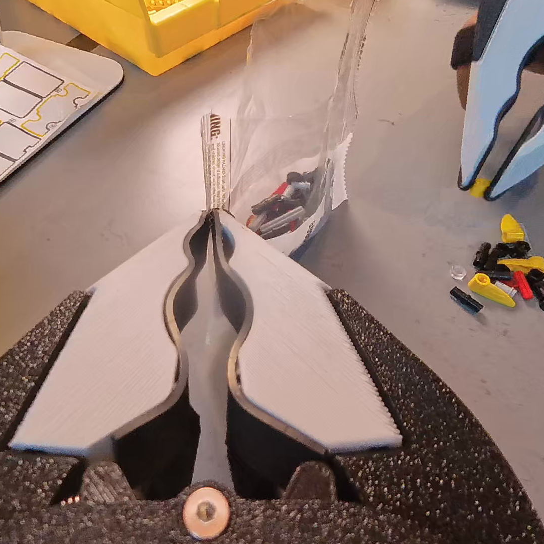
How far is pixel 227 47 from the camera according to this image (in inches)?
13.91

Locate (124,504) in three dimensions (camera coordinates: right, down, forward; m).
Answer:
(-0.021, 0.031, 0.054)

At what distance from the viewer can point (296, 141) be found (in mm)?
143

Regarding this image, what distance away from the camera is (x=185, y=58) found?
334mm

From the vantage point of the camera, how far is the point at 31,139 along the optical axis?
26.5 cm

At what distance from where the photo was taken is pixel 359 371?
0.08m

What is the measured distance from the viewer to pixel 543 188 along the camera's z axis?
28.0 cm

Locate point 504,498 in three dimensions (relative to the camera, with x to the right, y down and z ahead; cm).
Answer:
(3.2, 3.2, 6.4)

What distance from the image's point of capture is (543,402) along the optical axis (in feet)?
0.67

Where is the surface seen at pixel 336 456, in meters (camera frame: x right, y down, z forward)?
(0.009, 0.028, 0.066)

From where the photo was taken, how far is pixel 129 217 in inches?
9.56

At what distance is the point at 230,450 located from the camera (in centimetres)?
17.5
